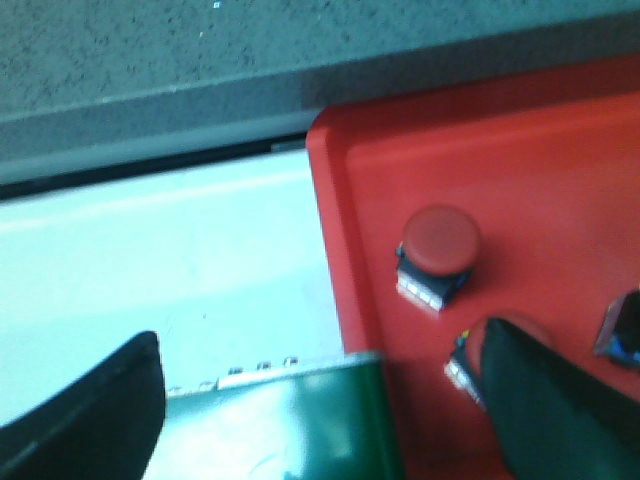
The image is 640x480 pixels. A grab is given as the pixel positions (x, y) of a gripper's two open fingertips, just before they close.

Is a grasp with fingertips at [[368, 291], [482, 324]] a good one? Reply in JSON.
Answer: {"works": false, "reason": "slips"}

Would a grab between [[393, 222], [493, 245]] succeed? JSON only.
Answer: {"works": true}

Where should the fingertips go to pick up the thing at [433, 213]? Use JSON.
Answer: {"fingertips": [[382, 244], [493, 273]]}

